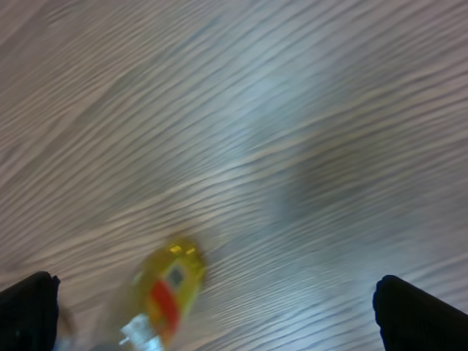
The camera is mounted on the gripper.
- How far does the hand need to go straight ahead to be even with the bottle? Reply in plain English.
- Close to 10.1 cm.
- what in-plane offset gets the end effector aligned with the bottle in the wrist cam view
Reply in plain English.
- Approximately 5.4 cm left and 11.3 cm down.
